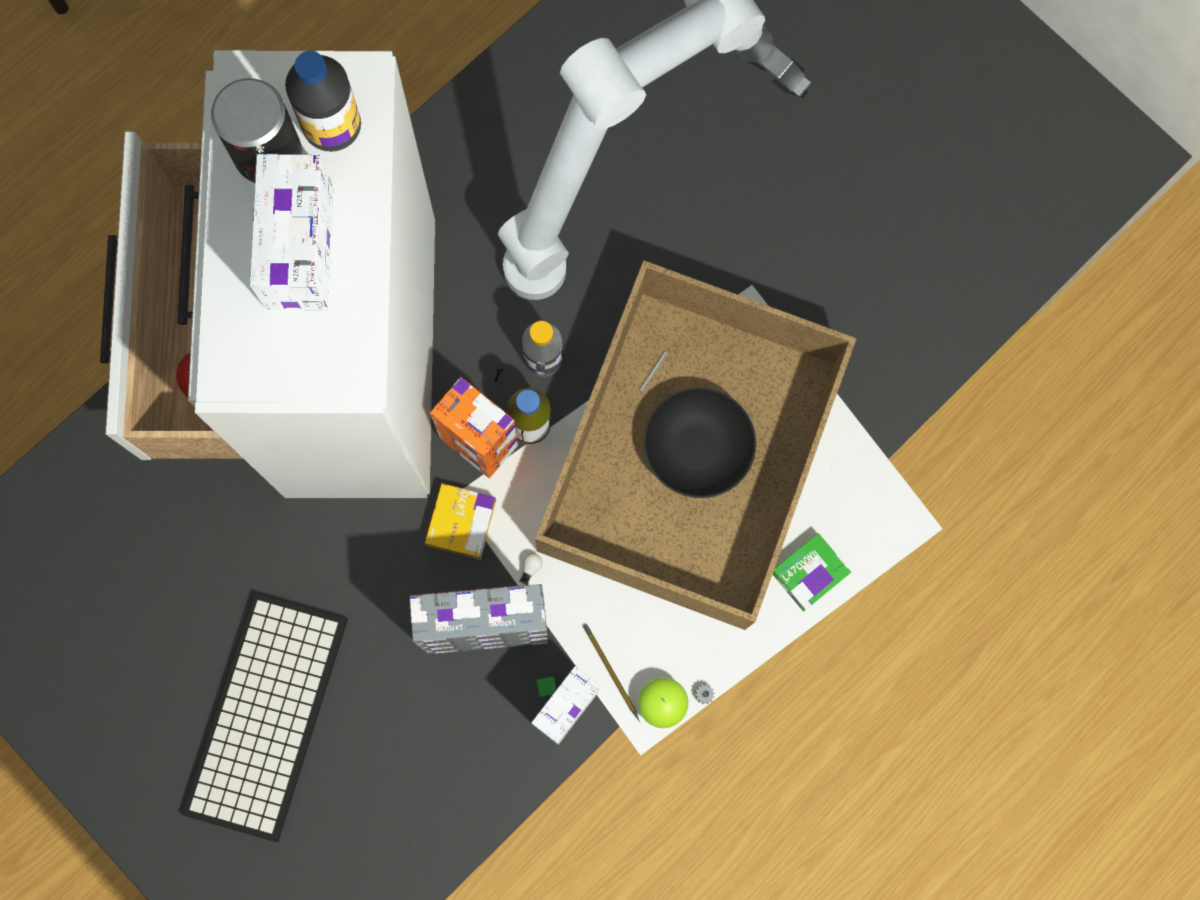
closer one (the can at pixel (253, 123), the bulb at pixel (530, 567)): the can
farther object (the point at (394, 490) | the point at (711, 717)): the point at (711, 717)
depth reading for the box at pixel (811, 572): 2.05 m
